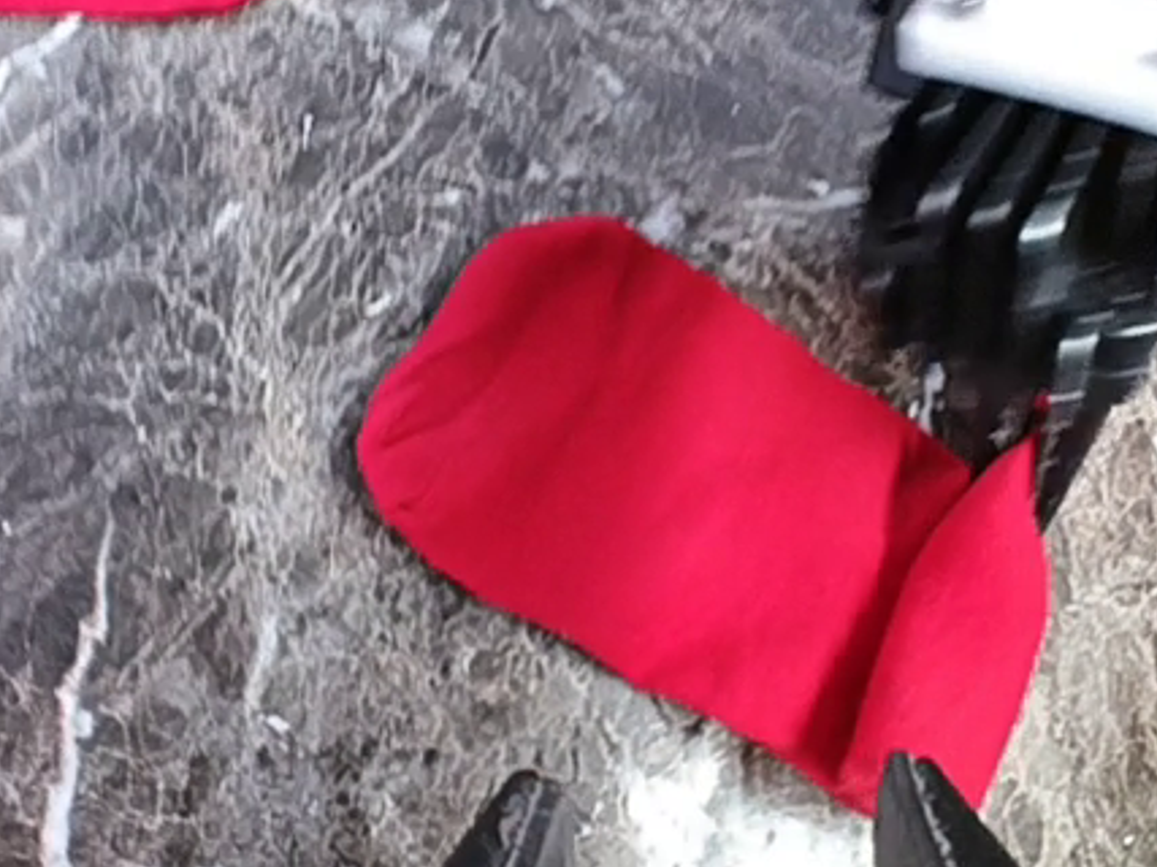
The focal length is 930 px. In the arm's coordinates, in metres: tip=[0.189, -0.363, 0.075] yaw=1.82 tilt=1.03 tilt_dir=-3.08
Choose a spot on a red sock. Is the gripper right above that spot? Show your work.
Red sock: pixel (602, 445)
Where the gripper would land: (609, 819)
Offset right in the picture ≈ -0.004 m
Offset up in the picture ≈ 0.069 m
Picture right, in the arm's axes = (cos(yaw), sin(yaw)) = (cos(1.82), sin(1.82)) = (-0.247, 0.969)
Picture up, in the arm's axes = (-sin(yaw), cos(yaw)) = (-0.969, -0.247)
Move = offset right · picture right + offset up · picture up = -0.004 · (-0.247, 0.969) + 0.069 · (-0.969, -0.247) = (-0.066, -0.021) m
Target = tip + move = (0.189, -0.363) + (-0.066, -0.021) = (0.123, -0.384) m
Distance to move = √((-0.066)² + (-0.021)²) = 0.069 m
Lined up (within 0.02 m)? 0.069 ≥ 0.02, so no
